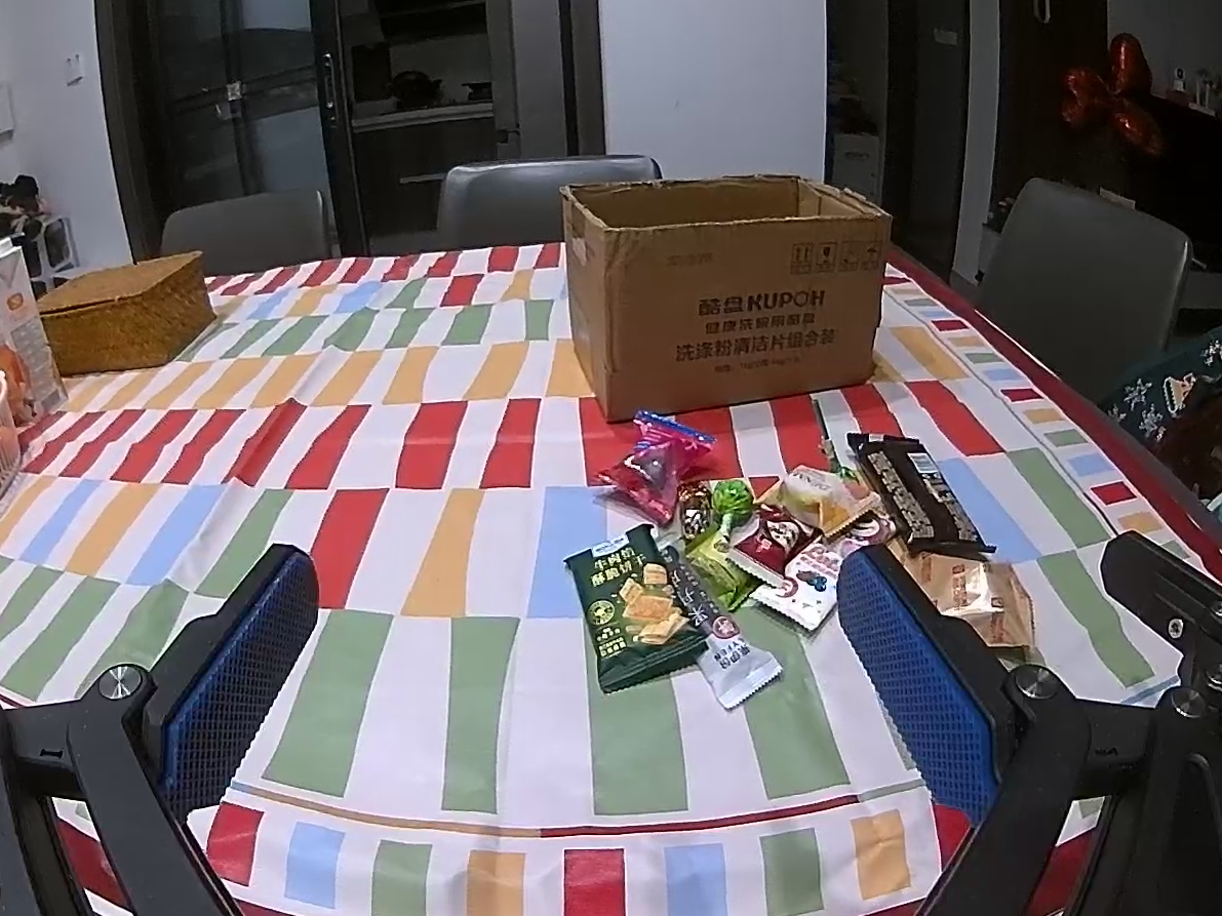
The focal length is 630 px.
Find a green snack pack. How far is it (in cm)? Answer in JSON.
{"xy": [638, 629], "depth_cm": 28.2}
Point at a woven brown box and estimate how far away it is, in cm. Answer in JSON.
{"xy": [120, 318], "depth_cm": 59.0}
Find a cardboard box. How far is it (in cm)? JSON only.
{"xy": [724, 290], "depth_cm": 43.3}
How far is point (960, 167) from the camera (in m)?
2.50
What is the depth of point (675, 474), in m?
0.39
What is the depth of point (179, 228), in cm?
96.0
